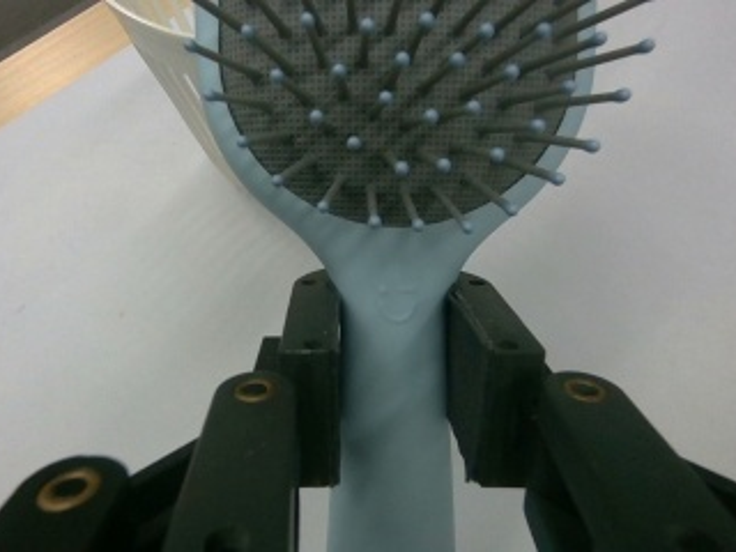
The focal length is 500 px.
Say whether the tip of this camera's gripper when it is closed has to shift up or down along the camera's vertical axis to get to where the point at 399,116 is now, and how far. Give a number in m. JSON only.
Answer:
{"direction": "up", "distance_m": 0.033}

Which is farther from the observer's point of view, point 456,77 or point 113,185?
point 113,185

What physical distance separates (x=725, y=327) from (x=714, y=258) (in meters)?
0.030

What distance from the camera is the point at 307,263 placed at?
0.226 meters

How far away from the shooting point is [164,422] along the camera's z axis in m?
0.199

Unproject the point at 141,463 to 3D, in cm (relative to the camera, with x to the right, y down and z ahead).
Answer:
(-8.9, 7.4, 19.2)

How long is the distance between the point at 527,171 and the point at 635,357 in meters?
0.147

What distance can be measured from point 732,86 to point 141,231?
29.8 centimetres

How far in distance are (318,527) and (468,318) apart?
0.128 meters

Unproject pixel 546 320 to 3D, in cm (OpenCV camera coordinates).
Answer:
(7.2, 1.8, 20.4)

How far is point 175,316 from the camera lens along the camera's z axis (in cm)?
22.0

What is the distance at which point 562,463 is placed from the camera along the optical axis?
0.208ft

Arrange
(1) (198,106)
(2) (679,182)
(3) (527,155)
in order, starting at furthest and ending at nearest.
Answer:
(2) (679,182), (1) (198,106), (3) (527,155)

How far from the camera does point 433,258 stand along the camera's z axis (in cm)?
8.9

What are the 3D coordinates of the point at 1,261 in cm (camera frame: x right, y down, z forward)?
(-18.5, -0.8, 24.3)

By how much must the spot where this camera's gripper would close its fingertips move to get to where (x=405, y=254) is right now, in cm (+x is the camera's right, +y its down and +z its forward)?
(0.2, -1.1, -2.5)

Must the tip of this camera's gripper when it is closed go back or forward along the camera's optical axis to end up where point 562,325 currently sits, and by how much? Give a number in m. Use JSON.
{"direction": "forward", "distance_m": 0.089}

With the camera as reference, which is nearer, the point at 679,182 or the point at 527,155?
the point at 527,155

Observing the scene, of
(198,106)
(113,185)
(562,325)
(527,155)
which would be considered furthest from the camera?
(113,185)

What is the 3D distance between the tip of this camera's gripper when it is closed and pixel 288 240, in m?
0.128

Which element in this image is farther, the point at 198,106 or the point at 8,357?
the point at 8,357

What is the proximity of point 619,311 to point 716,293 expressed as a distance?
0.127 feet

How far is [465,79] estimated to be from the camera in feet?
0.261

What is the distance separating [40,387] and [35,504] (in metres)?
0.192

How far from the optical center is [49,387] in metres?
0.210

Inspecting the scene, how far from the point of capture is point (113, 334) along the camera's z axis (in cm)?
21.9

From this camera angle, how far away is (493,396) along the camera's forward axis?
76mm
